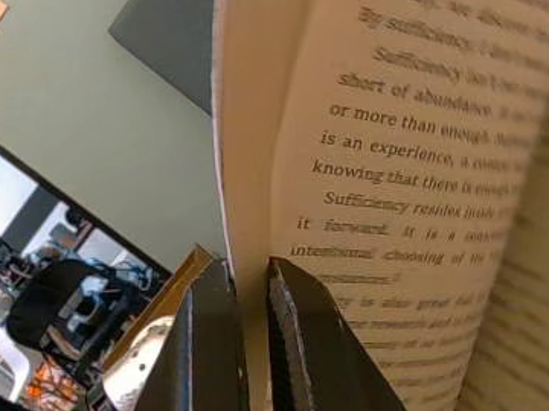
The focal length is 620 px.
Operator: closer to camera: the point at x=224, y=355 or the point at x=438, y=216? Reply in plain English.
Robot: Of the two, the point at x=224, y=355 and the point at x=438, y=216, the one nearest the camera is the point at x=224, y=355.
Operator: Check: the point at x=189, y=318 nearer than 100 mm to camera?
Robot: Yes
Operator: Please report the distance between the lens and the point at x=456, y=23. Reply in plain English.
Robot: The point at x=456, y=23 sits 108 mm from the camera.
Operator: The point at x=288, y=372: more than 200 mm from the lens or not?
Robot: No
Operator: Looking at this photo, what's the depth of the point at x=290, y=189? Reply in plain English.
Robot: The camera is separated from the point at x=290, y=189 by 100 mm.
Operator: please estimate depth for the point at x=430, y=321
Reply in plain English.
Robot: The estimated depth of the point at x=430, y=321 from the camera is 134 mm.
